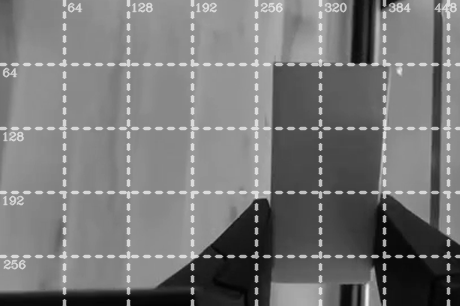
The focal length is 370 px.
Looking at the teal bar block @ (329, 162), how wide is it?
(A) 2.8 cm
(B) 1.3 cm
A
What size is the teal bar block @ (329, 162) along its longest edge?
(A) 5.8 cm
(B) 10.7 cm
A
